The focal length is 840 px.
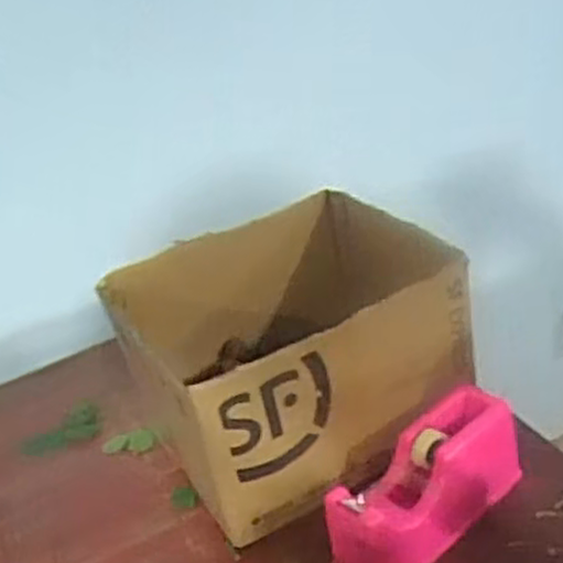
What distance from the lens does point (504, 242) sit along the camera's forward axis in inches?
63.35

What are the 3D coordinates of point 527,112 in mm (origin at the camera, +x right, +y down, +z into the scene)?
(449, -304, 1565)

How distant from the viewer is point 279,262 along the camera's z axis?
97.2 cm

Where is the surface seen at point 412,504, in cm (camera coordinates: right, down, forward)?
(11.5, 19.6, 72.5)

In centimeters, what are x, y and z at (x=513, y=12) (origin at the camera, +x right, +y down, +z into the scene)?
(37.6, -43.0, 139.8)

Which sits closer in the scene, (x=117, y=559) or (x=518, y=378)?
(x=117, y=559)

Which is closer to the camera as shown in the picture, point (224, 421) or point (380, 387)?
point (224, 421)

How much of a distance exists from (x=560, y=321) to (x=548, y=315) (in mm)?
34

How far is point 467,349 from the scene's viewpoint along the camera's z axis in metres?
0.833

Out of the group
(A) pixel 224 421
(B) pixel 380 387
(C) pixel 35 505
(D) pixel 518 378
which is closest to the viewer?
(A) pixel 224 421

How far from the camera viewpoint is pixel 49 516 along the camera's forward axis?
2.848 ft

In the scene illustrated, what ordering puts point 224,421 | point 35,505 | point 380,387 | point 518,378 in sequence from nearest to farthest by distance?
point 224,421
point 380,387
point 35,505
point 518,378

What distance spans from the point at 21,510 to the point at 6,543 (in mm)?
43

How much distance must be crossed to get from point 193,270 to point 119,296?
3.65 inches

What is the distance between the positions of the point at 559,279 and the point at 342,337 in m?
1.052

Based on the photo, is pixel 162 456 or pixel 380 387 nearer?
pixel 380 387

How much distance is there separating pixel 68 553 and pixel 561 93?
1.201 meters

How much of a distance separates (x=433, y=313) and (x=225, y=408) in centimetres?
22.1

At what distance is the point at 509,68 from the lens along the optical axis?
1.476 metres

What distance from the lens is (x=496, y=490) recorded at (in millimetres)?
779

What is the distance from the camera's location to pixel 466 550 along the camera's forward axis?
2.405ft

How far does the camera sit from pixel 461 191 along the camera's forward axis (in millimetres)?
1540

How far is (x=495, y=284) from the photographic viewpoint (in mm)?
1636
